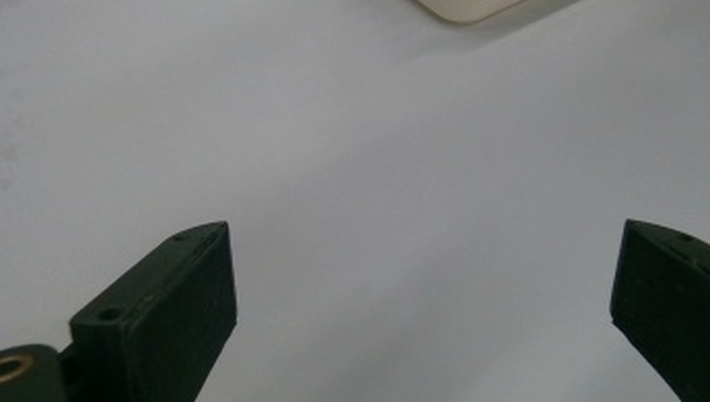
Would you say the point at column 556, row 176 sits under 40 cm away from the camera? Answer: Yes.
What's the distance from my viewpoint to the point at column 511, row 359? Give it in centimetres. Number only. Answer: 15.6
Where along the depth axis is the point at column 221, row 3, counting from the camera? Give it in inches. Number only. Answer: 11.9
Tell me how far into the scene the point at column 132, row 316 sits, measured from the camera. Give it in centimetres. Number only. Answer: 6.5
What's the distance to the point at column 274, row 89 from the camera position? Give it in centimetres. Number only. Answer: 24.9
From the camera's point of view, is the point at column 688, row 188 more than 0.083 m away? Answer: Yes.
